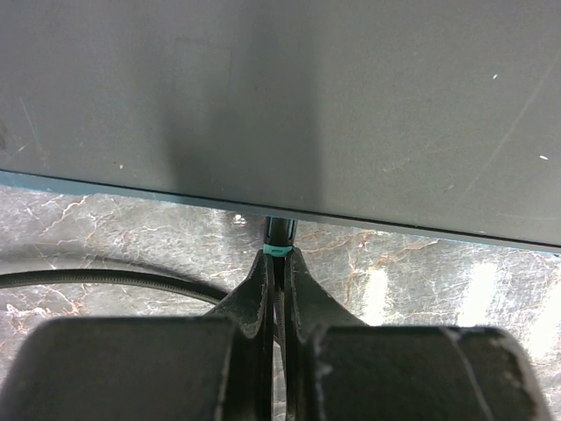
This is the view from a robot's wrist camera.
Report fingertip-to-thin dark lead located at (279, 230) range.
2.1 centimetres
